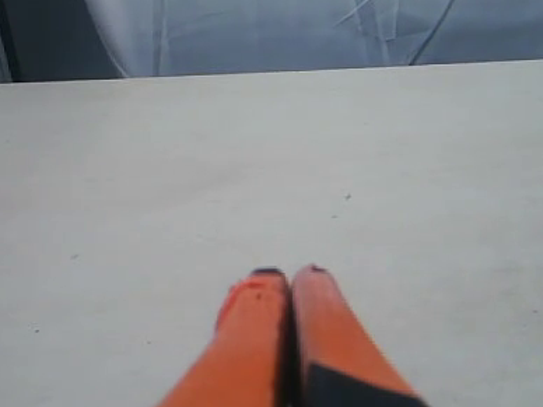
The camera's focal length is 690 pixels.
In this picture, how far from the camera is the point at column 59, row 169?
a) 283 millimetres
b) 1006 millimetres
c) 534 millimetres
c) 534 millimetres
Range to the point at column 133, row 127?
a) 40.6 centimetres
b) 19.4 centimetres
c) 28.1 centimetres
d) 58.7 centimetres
d) 58.7 centimetres
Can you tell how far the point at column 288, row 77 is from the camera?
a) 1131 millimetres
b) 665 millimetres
b) 665 millimetres
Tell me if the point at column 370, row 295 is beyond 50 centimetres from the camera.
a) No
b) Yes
a) No
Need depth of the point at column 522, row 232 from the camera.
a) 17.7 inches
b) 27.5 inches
a) 17.7 inches
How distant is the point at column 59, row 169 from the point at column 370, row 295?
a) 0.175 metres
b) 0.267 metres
b) 0.267 metres
